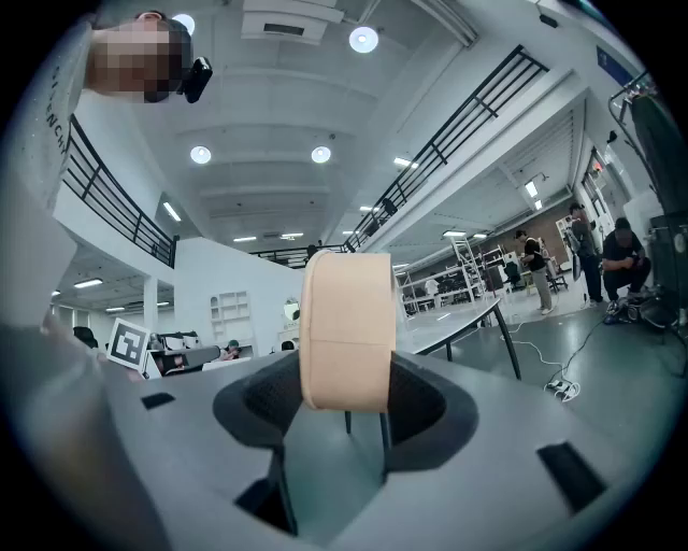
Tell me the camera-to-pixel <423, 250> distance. approximately 5.78 metres
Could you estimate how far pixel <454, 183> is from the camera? approximately 2.20 metres
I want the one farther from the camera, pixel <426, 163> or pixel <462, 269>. pixel <426, 163>
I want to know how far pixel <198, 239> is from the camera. approximately 3.48 metres
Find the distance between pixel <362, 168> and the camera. approximately 4.68 metres
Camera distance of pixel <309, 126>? approximately 3.64 metres
